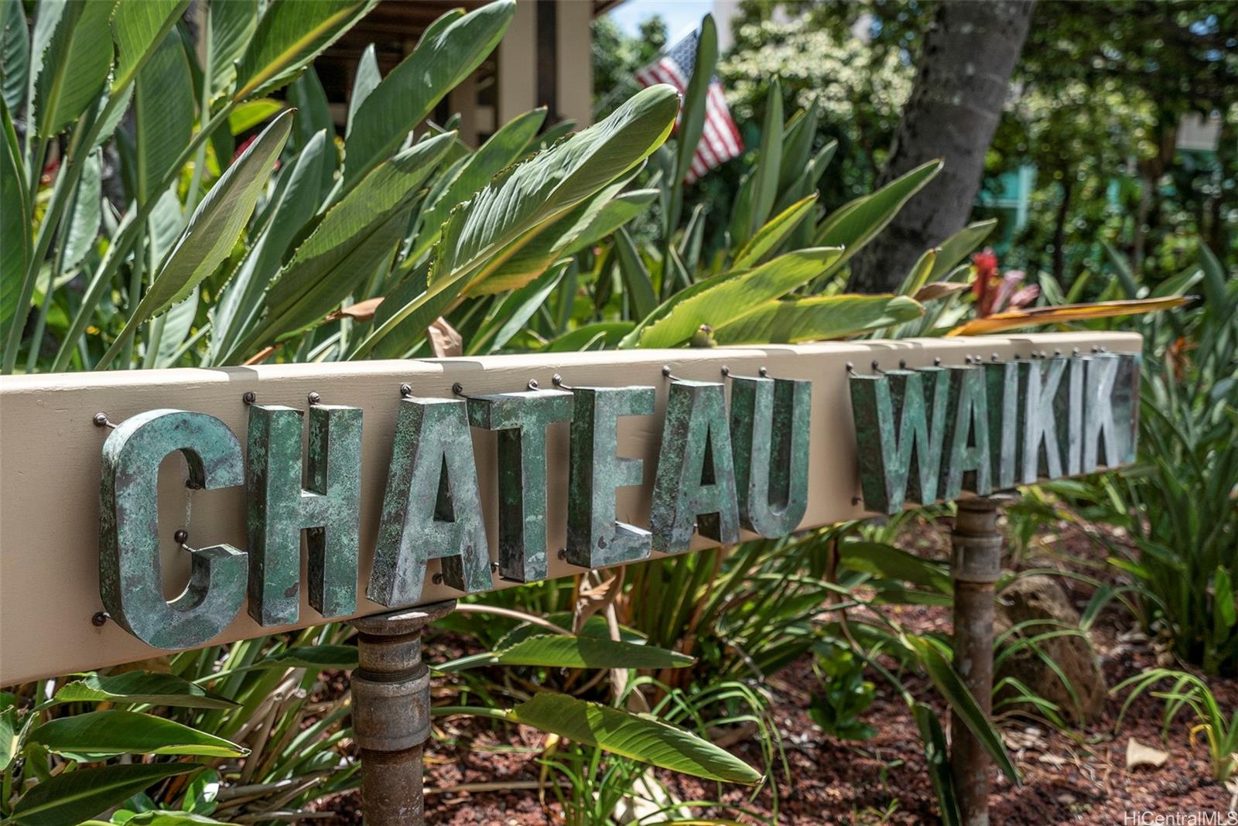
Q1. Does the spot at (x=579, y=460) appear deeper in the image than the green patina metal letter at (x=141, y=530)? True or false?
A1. true

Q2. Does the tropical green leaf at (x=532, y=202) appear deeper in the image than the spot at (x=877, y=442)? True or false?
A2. false

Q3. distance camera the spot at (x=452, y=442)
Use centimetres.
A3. Depth: 194.3 cm.

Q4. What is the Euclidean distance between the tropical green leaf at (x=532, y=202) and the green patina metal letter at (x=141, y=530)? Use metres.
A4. It's about 0.645 m.

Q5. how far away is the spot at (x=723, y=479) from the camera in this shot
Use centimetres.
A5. Around 226.5 cm.

